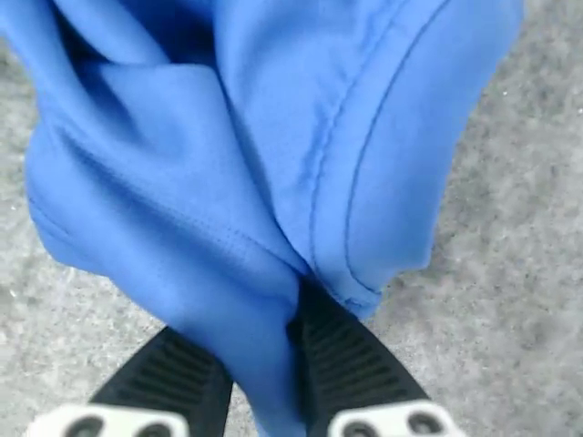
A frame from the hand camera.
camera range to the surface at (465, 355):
15.4 centimeters
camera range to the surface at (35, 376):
14.3 centimeters
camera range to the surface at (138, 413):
7.5 centimeters
